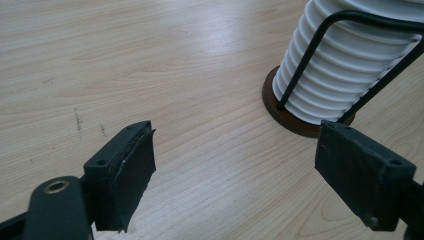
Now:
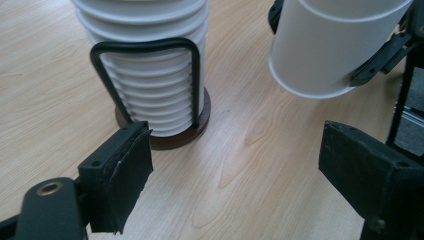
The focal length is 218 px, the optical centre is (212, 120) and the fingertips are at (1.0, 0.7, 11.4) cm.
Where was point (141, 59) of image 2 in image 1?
[368, 36]
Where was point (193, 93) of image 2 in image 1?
[370, 90]
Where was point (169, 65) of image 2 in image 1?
[382, 51]
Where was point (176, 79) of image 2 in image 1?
[373, 68]
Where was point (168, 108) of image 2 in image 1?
[338, 95]
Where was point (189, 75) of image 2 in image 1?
[386, 69]
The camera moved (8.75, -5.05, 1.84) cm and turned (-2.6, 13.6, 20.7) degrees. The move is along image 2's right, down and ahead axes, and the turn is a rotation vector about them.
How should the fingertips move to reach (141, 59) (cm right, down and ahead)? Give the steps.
Same point in image 1: (368, 36)
Lens distortion: small
With the camera's turn undone = (368, 36) rotated by (2.6, -13.6, -20.7) degrees = (267, -2)
Parallax in x = 267 - 141 = 126 px
Pixels from centre = 267 - 212 = 55 px
Depth = (focal length · move right - pixels from centre · move ahead) / parallax = (218 · 8.75 - 55 · 1.84) / 126 = (1907.5 - 101.2) / 126 = 1806.3 / 126 = 14.3 cm
Right of the camera = (x - centre x) · depth / focal length = (141 - 212) · 14.3 / 218 = -4.7 cm
Down from the camera = (y - centre y) · depth / focal length = (59 - 120) · 14.3 / 218 = -4.0 cm
Offset = (right, down, depth) - fingertips = (-4.7, -4.0, 14.3) - (1.0, 0.7, 11.4) = (-5.7, -4.7, 2.9) cm
If I closed now, would that point be between the fingertips? no
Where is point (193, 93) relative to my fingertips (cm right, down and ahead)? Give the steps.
Same point in image 1: (370, 90)
Lens distortion: small
With the camera's turn undone = (370, 90) rotated by (2.6, -13.6, -20.7) degrees = (285, 45)
Parallax in x = 285 - 193 = 92 px
Pixels from centre = 285 - 212 = 73 px
Depth = (focal length · move right - pixels from centre · move ahead) / parallax = (218 · 8.75 - 73 · 1.84) / 92 = (1907.5 - 134.32) / 92 = 1773.18 / 92 = 19.3 cm
Right of the camera = (x - centre x) · depth / focal length = (193 - 212) · 19.3 / 218 = -1.7 cm
Down from the camera = (y - centre y) · depth / focal length = (93 - 120) · 19.3 / 218 = -2.4 cm
Offset = (right, down, depth) - fingertips = (-1.7, -2.4, 19.3) - (1.0, 0.7, 11.4) = (-2.7, -3.1, 7.9) cm
If I closed now, would that point be between the fingertips? no
